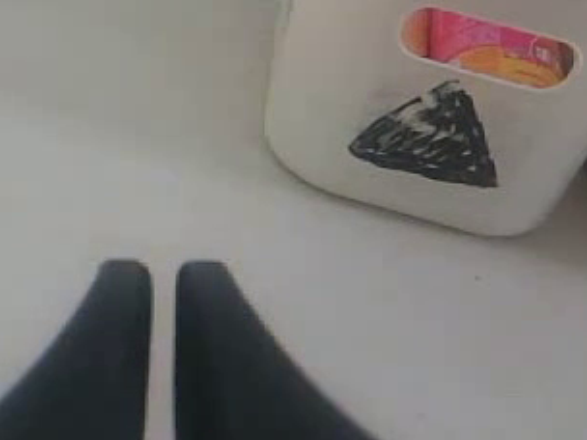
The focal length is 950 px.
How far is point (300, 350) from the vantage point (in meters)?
0.40

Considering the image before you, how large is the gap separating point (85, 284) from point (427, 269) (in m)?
0.17

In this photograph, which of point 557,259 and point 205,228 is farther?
point 557,259

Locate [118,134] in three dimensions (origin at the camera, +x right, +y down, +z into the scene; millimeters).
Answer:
(-90, -44, 485)

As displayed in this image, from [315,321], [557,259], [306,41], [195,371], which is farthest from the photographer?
[557,259]

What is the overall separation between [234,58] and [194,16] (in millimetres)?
56

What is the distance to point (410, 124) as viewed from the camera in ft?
1.51

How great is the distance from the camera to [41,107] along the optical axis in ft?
1.59

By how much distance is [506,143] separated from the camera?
0.47 metres

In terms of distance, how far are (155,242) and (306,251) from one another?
0.241 ft

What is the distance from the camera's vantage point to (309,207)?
1.591 feet

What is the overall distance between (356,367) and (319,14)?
16.4 centimetres

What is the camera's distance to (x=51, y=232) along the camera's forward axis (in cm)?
40.9

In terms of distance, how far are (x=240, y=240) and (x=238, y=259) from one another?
15 millimetres

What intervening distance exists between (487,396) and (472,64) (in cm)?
15.7

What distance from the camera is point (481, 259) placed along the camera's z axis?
1.617 feet

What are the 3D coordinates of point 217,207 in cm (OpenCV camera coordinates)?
(-3.7, -0.6, 46.1)

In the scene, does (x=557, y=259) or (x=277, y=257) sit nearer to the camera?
(x=277, y=257)

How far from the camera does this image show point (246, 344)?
0.10 meters

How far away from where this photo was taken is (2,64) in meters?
0.51

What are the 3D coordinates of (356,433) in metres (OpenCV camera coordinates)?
(0.005, 0.017, 0.080)

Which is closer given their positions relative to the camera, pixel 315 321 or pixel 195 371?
pixel 195 371

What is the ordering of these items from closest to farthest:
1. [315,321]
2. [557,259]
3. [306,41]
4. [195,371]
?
[195,371] → [315,321] → [306,41] → [557,259]
